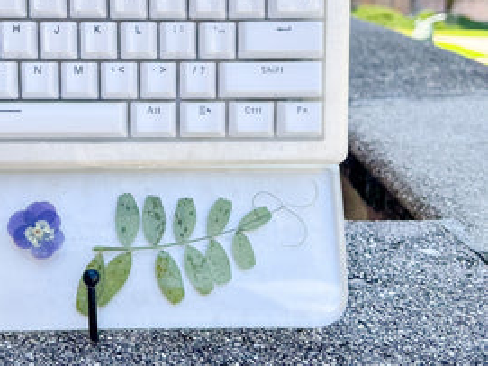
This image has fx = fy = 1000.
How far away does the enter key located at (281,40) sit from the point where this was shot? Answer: That's 49.3 cm.
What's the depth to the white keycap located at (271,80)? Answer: That's 49.3 cm.
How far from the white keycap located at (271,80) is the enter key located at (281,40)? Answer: Somewhere around 2.0 cm.
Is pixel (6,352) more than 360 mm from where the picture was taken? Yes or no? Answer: Yes.
